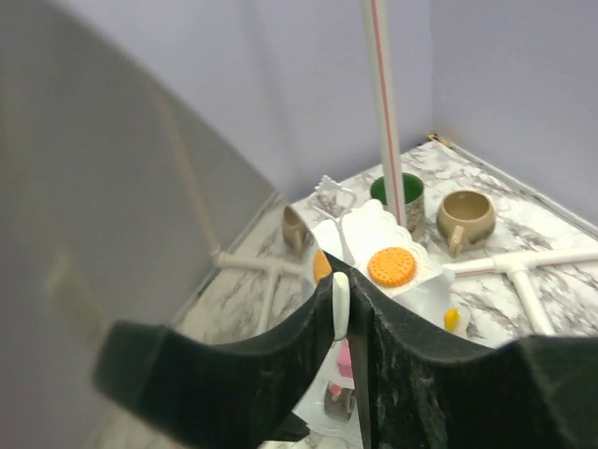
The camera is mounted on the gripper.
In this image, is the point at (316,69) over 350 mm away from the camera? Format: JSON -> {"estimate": true}
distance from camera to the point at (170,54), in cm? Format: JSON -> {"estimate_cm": 68.9}
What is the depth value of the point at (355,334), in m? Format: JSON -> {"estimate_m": 0.115}
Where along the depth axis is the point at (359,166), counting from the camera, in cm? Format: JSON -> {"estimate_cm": 100.3}
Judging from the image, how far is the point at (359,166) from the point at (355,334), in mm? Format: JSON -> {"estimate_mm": 921}
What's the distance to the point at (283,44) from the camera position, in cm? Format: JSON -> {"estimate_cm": 75.3}
